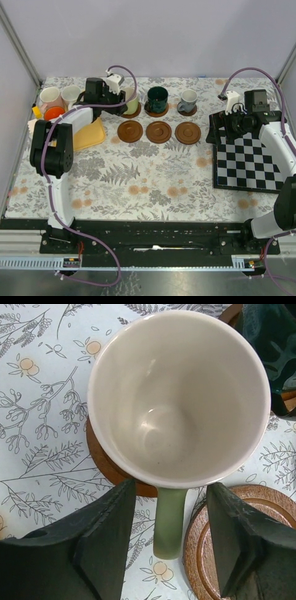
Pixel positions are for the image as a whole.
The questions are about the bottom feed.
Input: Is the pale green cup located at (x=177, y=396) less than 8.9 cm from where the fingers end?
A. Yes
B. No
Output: A
